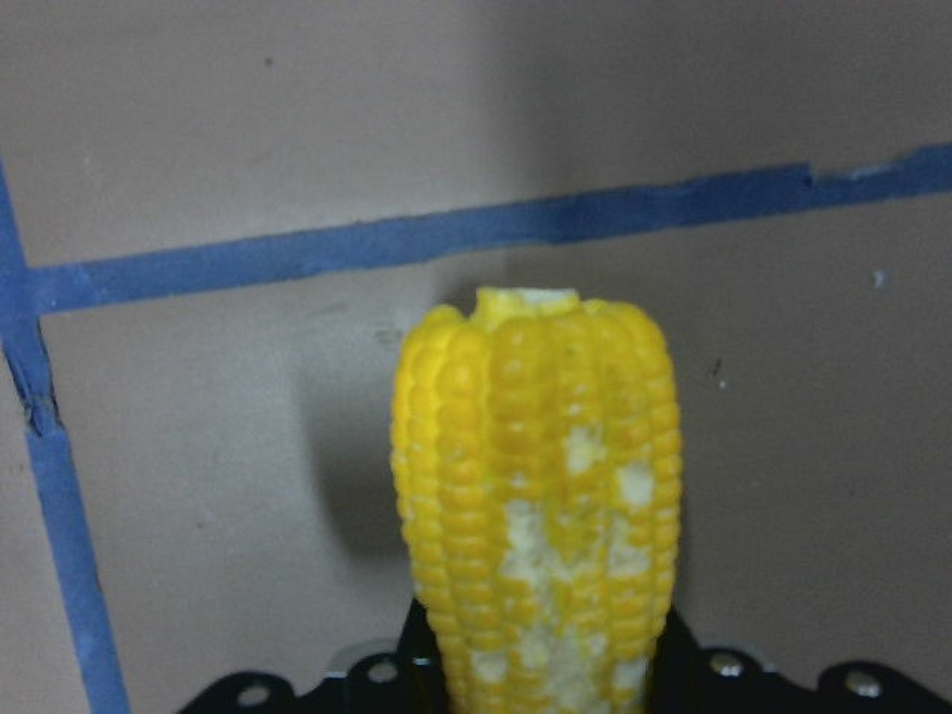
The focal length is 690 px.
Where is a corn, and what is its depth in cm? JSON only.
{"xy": [537, 438], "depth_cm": 11.2}
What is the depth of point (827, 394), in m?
0.16
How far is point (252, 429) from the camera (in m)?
0.17
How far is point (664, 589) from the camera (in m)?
0.12
